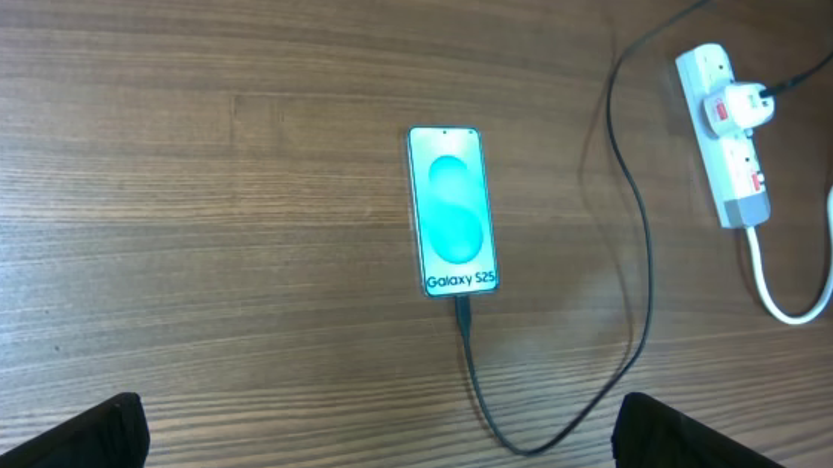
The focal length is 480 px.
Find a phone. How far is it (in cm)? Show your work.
Position in the image: (445, 149)
Opposite edges: (442, 126), (461, 293)
Size in the image = sqrt((461 - 442)^2 + (293 - 126)^2) = 168 px
Real size ≈ 14.5 cm
Distance = focal length * real size / size in the image = 480 * 14.5 / 168 = 41.4 cm
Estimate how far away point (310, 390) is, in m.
0.361
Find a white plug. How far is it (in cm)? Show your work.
Position in the image: (738, 110)
Opposite edges: (732, 84), (747, 128)
Size in the image = sqrt((747 - 732)^2 + (128 - 84)^2) = 46 px
Real size ≈ 4.8 cm
Distance = focal length * real size / size in the image = 480 * 4.8 / 46 = 50.1 cm
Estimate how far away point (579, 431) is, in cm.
43.8
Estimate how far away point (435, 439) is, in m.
0.390
